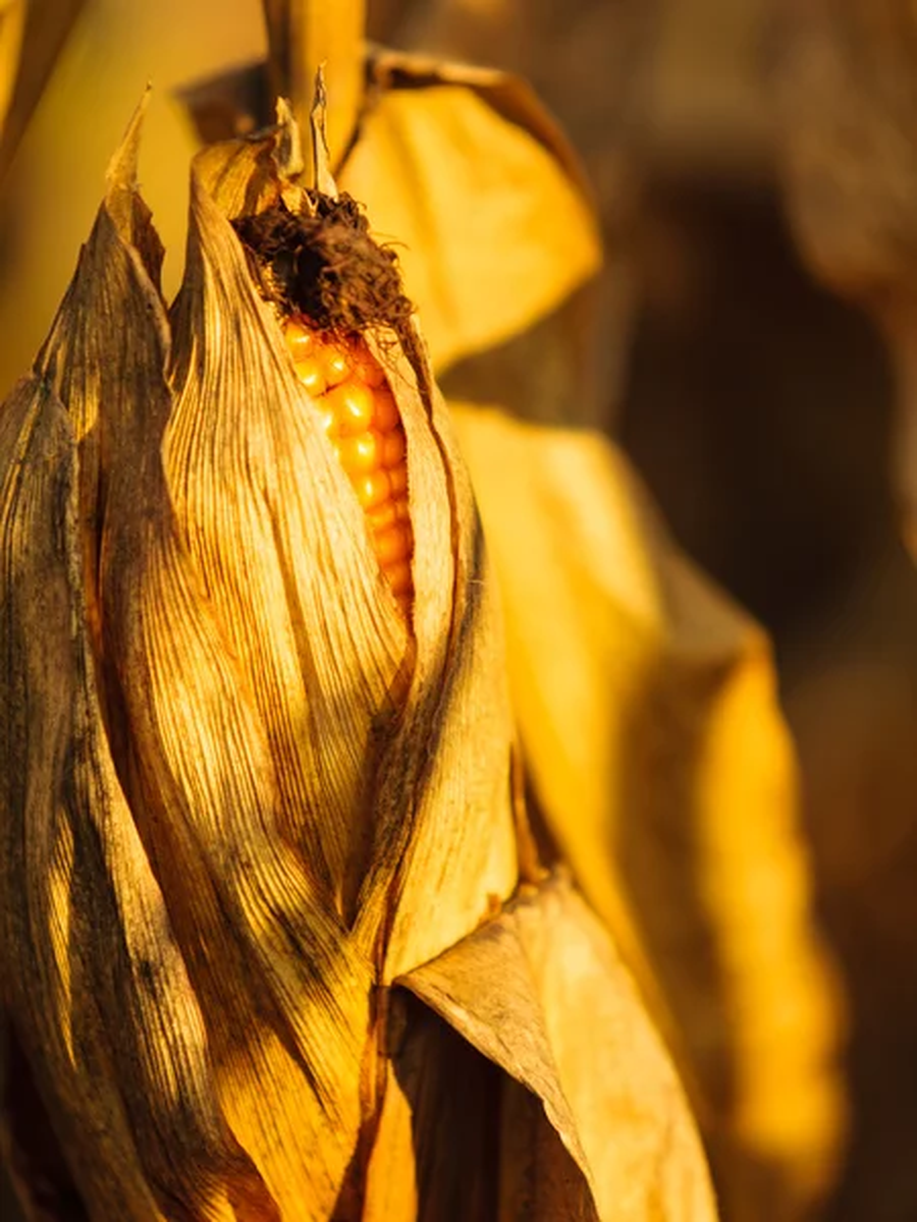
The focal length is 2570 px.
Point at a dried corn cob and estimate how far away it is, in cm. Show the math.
Position in the image: (339, 355)
Endpoints: (306, 192), (408, 612)
Size in the image = √((408 − 306)² + (612 − 192)²) = 432 px
Physical size ≈ 7.6 cm
Distance from the camera = focal length × physical size ÷ size in the image = 2570 × 7.6 ÷ 432 = 45.2 cm
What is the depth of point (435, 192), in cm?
57.0
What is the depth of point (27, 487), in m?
0.449
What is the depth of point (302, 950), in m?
0.455
